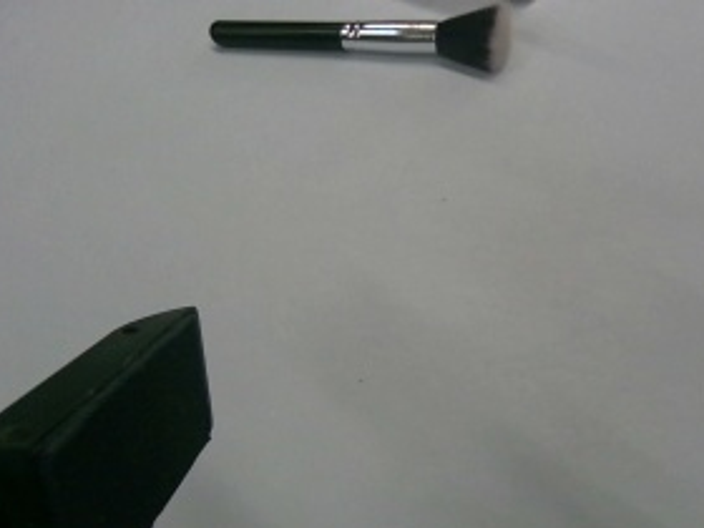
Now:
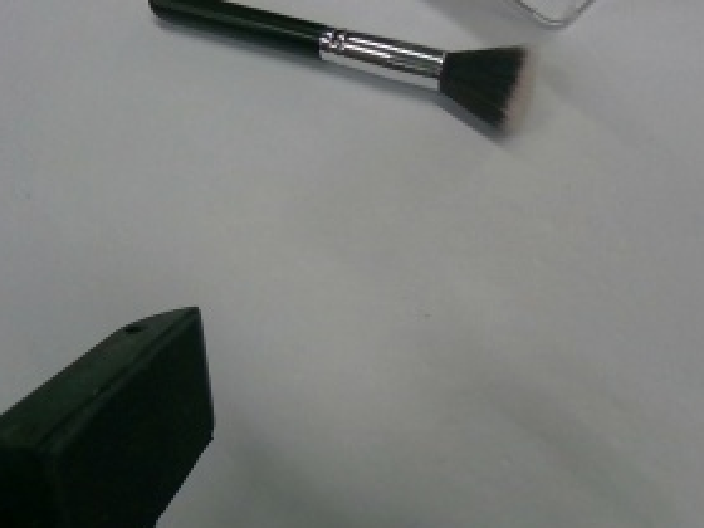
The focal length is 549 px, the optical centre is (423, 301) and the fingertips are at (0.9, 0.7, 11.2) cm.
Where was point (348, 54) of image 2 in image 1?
[363, 37]
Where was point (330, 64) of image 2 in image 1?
[349, 51]
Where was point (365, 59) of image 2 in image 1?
[377, 38]
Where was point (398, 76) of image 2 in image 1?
[403, 47]
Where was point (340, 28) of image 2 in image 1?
[355, 21]
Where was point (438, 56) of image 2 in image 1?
[432, 24]
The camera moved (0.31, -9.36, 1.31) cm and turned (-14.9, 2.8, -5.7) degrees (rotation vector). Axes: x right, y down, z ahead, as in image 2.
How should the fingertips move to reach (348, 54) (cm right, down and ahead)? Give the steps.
Same point in image 1: (363, 37)
Lens distortion: small
Corrected for the turn = (363, 37) rotated by (14.9, -2.8, 5.7) degrees = (361, -179)
Parallax in y = -179 - 54 = -233 px
Pixels from centre = -179 - 301 = -480 px
Depth = (focal length · move down - pixels from centre · move ahead) / parallax = (549 · (-9.36) - (-480) · 1.31) / (-233) = (-5138.64 - (-628.8)) / (-233) = -4509.84 / (-233) = 19.4 cm
Right of the camera = (x - centre x) · depth / focal length = (348 - 423) · 19.4 / 549 = -2.7 cm
Down from the camera = (y - centre y) · depth / focal length = (54 - 301) · 19.4 / 549 = -8.7 cm
From the fingertips = (right, down, depth) - fingertips = (-2.7, -8.7, 19.4) - (0.9, 0.7, 11.2) = (-3.6, -9.4, 8.2) cm
Between the fingers? no
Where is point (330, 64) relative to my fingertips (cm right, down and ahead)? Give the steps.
Same point in image 1: (349, 51)
Lens distortion: small
Corrected for the turn = (349, 51) rotated by (14.9, -2.8, 5.7) degrees = (344, -162)
Parallax in y = -162 - 64 = -226 px
Pixels from centre = -162 - 301 = -463 px
Depth = (focal length · move down - pixels from centre · move ahead) / parallax = (549 · (-9.36) - (-463) · 1.31) / (-226) = (-5138.64 - (-606.53)) / (-226) = -4532.11 / (-226) = 20.1 cm
Right of the camera = (x - centre x) · depth / focal length = (330 - 423) · 20.1 / 549 = -3.4 cm
Down from the camera = (y - centre y) · depth / focal length = (64 - 301) · 20.1 / 549 = -8.7 cm
From the fingertips = (right, down, depth) - fingertips = (-3.4, -8.7, 20.1) - (0.9, 0.7, 11.2) = (-4.3, -9.4, 8.9) cm
Between the fingers? no
